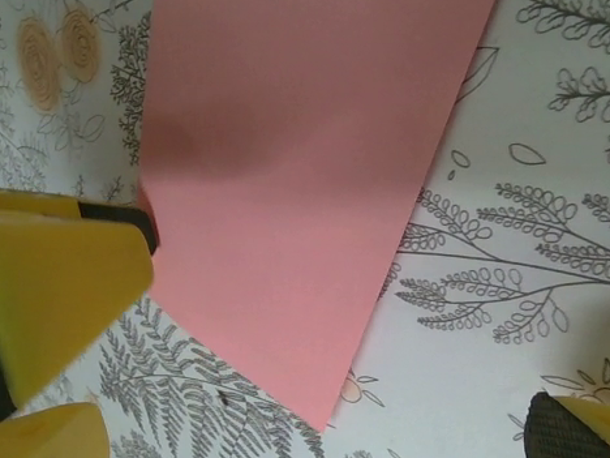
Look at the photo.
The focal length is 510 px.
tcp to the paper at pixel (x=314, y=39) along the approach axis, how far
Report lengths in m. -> Estimated 0.059 m.
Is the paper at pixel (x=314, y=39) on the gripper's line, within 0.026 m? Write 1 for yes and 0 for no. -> 0
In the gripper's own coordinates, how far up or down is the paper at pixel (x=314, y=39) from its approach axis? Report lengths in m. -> The gripper should go 0.061 m up.
